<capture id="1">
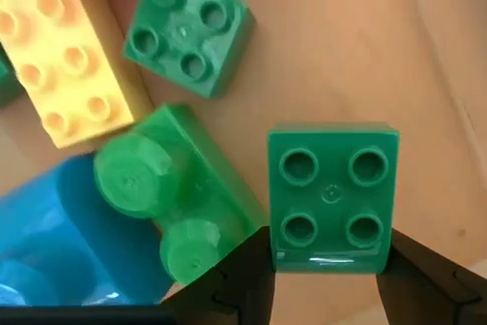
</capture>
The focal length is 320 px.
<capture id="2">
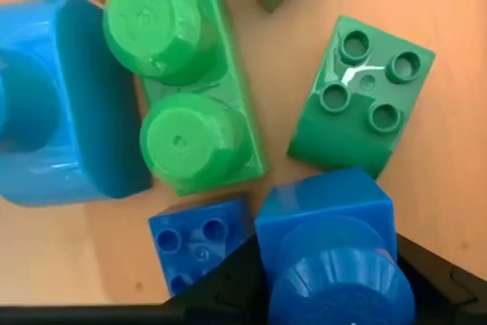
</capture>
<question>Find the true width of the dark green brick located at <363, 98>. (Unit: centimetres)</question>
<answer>3.0</answer>
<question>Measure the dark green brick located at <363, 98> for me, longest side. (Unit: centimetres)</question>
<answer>4.5</answer>
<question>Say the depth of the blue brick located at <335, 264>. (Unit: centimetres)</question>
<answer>6.1</answer>
